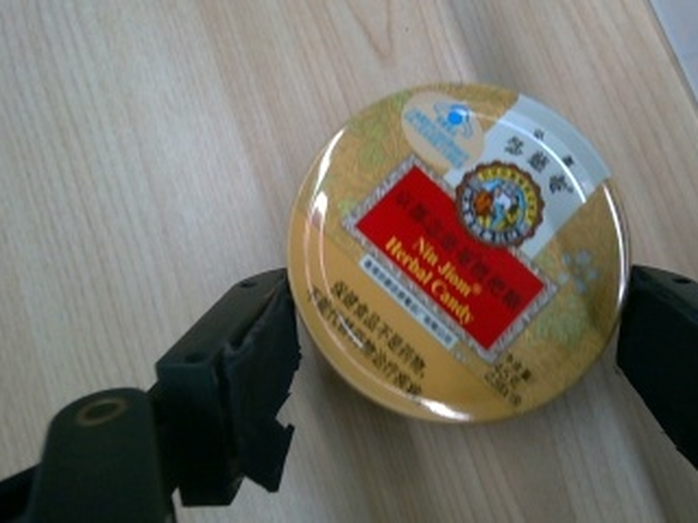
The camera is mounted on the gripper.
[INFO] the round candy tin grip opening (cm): 6.8
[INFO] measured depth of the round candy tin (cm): 9.5
